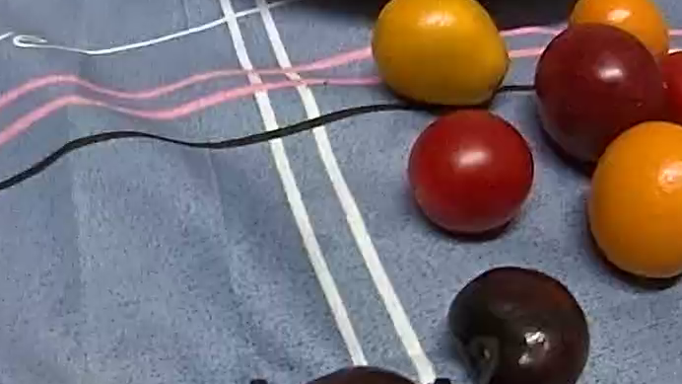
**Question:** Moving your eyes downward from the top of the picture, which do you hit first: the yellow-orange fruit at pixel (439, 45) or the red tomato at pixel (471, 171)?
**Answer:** the yellow-orange fruit

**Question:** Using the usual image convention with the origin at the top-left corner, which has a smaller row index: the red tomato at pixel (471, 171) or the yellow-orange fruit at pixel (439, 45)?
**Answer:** the yellow-orange fruit

